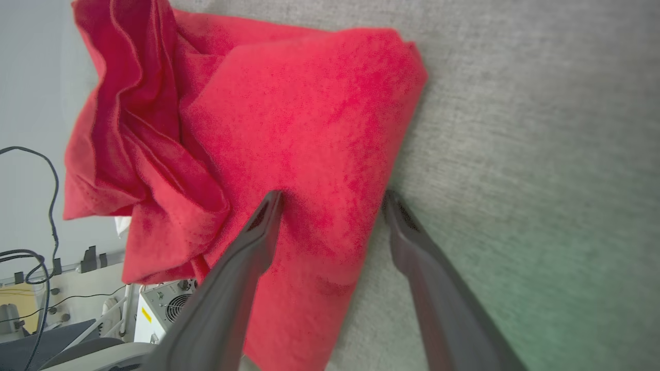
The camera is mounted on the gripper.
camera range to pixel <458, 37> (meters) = 0.081
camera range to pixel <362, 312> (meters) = 0.115
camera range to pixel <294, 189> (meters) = 0.112
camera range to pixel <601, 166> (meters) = 0.066
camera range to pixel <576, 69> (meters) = 0.067
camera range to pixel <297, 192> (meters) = 0.112
